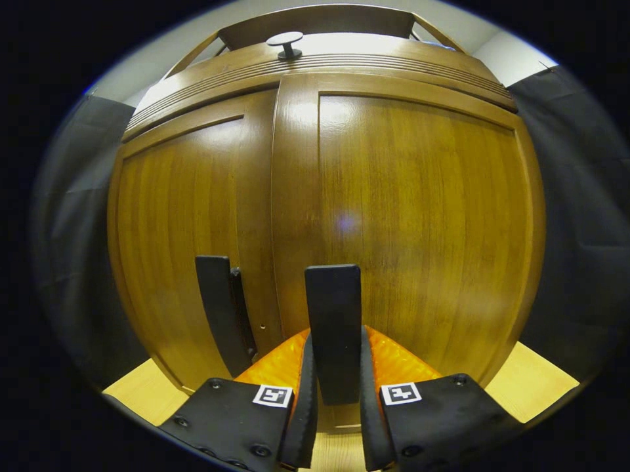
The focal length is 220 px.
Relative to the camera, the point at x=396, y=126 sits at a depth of 15.3 centimetres.
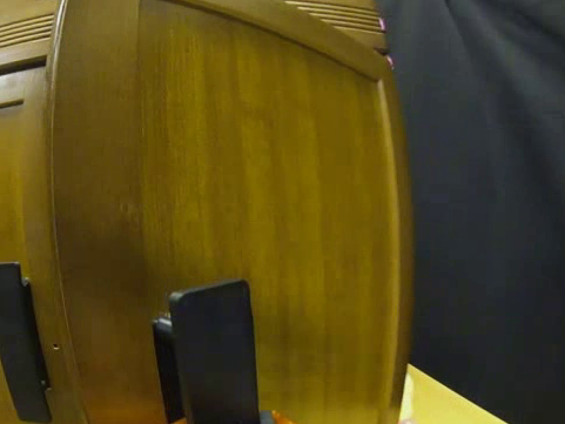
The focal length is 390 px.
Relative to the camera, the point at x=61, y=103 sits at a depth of 11.9 centimetres.
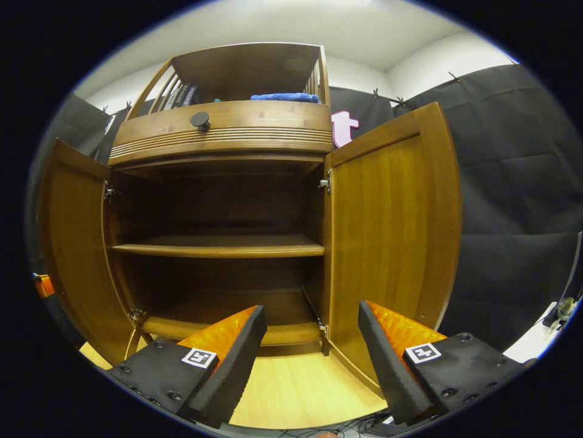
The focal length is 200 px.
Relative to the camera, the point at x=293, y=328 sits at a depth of 51.8 centimetres.
